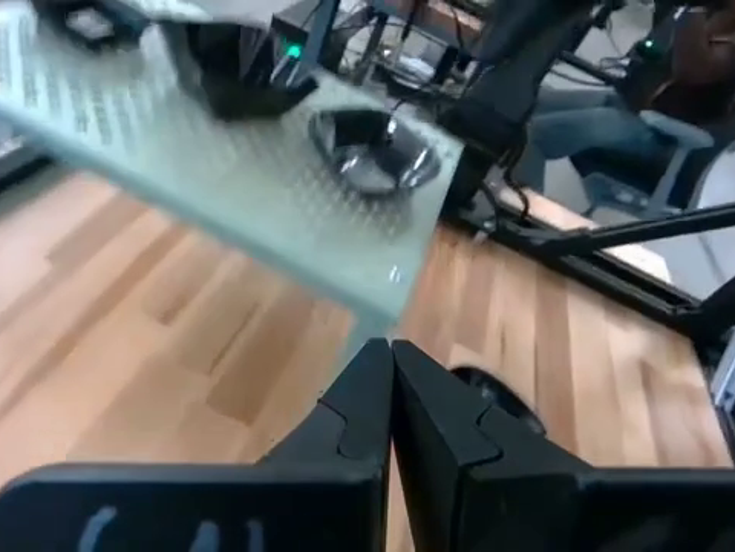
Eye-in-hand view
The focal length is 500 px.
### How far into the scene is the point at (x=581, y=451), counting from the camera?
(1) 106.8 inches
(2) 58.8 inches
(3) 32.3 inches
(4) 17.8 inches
(4)

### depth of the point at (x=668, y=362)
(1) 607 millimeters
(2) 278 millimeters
(1)

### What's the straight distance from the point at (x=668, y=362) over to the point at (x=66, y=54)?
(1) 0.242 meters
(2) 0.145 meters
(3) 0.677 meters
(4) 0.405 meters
(3)

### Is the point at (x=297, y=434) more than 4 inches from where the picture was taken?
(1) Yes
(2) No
(2)

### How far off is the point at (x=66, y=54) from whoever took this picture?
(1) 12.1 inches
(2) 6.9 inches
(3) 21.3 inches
(1)

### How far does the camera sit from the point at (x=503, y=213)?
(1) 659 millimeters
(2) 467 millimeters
(1)

